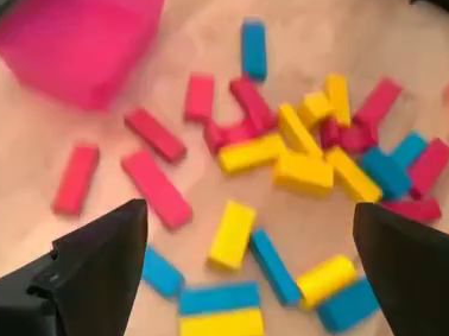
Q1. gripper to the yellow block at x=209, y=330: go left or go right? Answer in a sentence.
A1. Compared with the jaws, the yellow block at x=209, y=330 is off to the left.

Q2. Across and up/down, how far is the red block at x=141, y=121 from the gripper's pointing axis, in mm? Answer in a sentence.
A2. To line the gripper up with the red block at x=141, y=121 in its own frame, it should move 92 millimeters left and 55 millimeters down.

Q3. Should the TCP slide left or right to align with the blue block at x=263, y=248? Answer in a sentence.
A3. To grasp the blue block at x=263, y=248, the jaws have to slide right.

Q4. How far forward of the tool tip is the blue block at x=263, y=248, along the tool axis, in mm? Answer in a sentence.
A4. The approach-axis offset between the TCP and the blue block at x=263, y=248 is 226 millimeters.

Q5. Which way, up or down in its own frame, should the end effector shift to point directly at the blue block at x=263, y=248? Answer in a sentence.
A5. To aim directly at the blue block at x=263, y=248, the end effector must shift, in its own frame, down.

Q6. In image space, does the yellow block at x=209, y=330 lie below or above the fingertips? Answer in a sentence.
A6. The yellow block at x=209, y=330 appears below the fingertips in the shot.

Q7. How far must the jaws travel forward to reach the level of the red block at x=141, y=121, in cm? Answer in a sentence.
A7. Projected onto the approach axis, the distance from the fingertips to the red block at x=141, y=121 comes to 31.6 centimeters.

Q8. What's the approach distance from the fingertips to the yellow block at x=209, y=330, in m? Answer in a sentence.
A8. In the pointing direction, the distance still to close between the jaws and the yellow block at x=209, y=330 is 0.173 meters.

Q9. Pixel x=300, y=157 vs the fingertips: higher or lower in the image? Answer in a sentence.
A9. Pixel x=300, y=157 is higher in the image.

